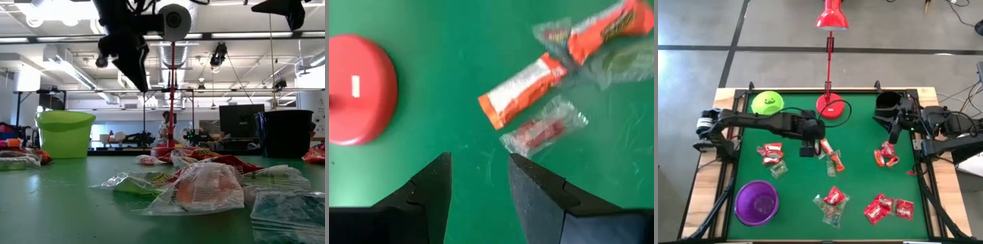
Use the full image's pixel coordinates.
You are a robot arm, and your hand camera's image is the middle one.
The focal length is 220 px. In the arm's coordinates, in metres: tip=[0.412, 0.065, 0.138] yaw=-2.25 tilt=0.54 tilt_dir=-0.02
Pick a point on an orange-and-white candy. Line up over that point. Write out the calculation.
Orange-and-white candy: pixel (523, 90)
Going straight down, the gripper lands at: (514, 150)
Offset right in the picture ≈ 0.012 m
Offset up in the picture ≈ 0.060 m
Picture right, in the arm's axes = (cos(yaw), sin(yaw)) = (cos(-2.25), sin(-2.25)) = (-0.628, -0.778)
Picture up, in the arm's axes = (-sin(yaw), cos(yaw)) = (0.778, -0.628)
Move = offset right × picture right + offset up × picture up = 0.012 × (-0.628, -0.778) + 0.060 × (0.778, -0.628) = (0.039, -0.047) m
Goal = tip + move = (0.412, 0.065) + (0.039, -0.047) = (0.451, 0.018) m
Length of the move = √(0.039² + (-0.047)²) = 0.061 m
Already lined up (within 0.02 m)? 0.061 ≥ 0.02, so no
